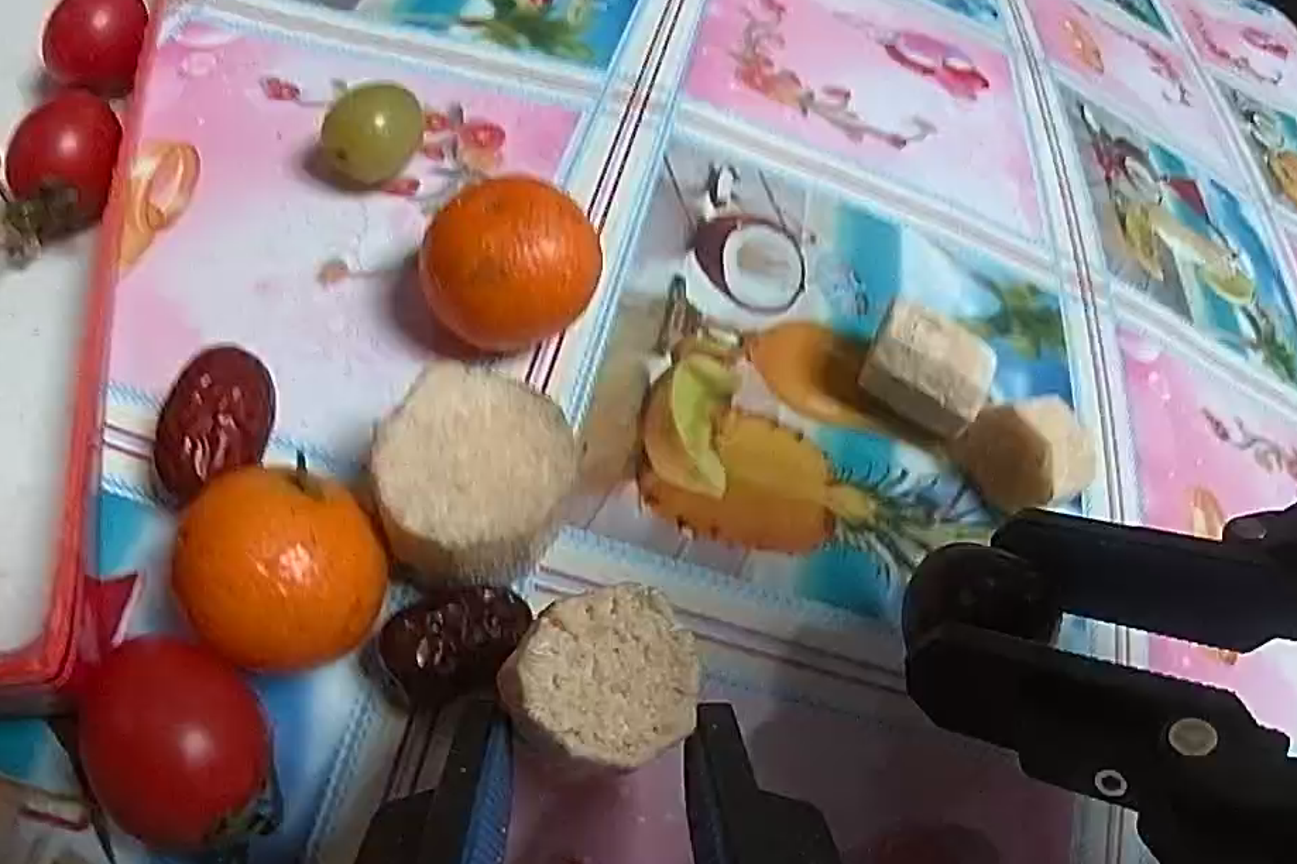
Input: The pale sugarcane chunk at pixel (603, 681): how wide? Spell it out.
Output: Twenty-seven millimetres
Input: Is the green grape at pixel (370, 133) or is the tomato at pixel (171, 741) the farther one from the camera?
Output: The green grape
Input: Which object lies further away from the lens, the round table at pixel (889, 14) or the pale sugarcane chunk at pixel (603, 681)?
Output: The round table
Input: What is the distance between the pale sugarcane chunk at pixel (603, 681) and the green grape at pixel (370, 133), measured point to point? Spell it out.
Output: One hundred thirty-five millimetres
